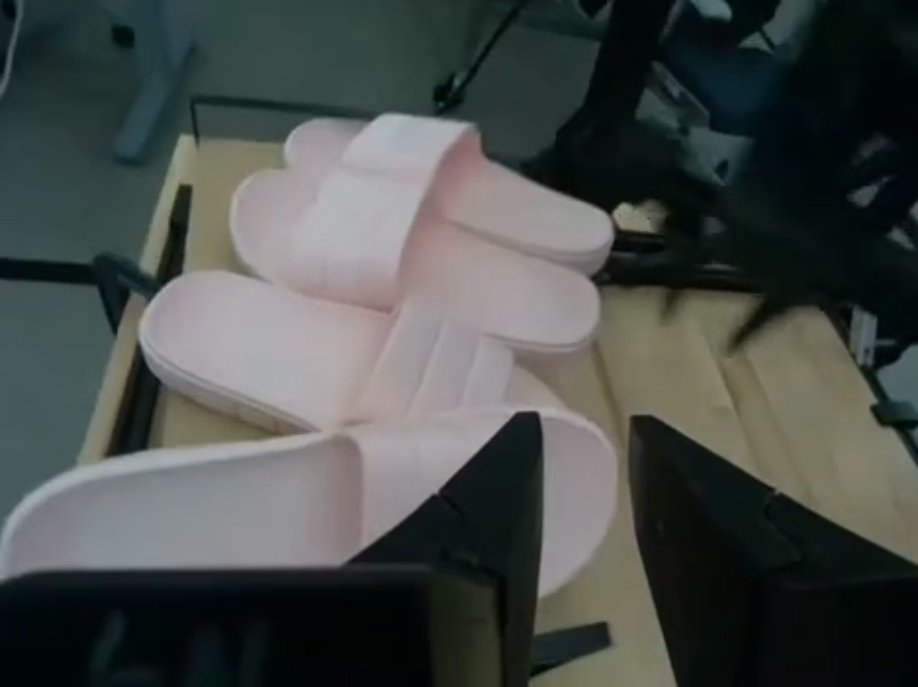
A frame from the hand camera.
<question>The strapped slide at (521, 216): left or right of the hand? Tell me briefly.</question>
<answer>Going by the photo, left.</answer>
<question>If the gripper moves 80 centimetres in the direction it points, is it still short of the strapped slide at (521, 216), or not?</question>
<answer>No</answer>
